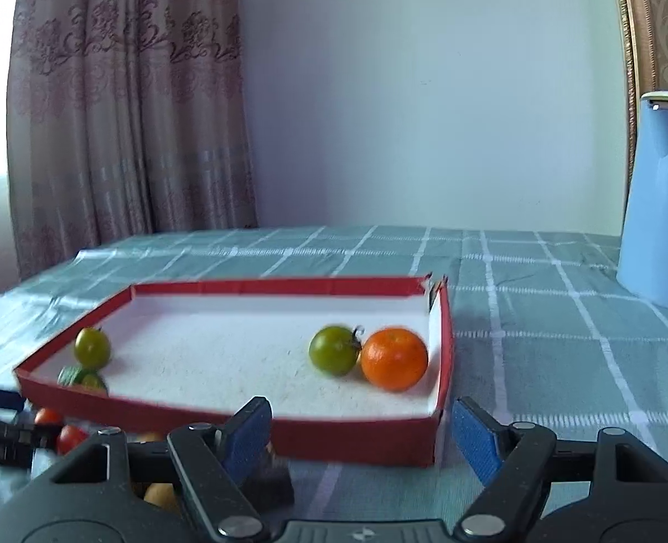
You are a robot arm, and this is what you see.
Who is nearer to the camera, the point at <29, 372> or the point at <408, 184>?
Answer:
the point at <29, 372>
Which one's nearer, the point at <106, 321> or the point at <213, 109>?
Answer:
the point at <106, 321>
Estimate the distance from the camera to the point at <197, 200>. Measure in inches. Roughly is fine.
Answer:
about 54 inches
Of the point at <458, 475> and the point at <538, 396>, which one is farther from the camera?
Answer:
the point at <538, 396>
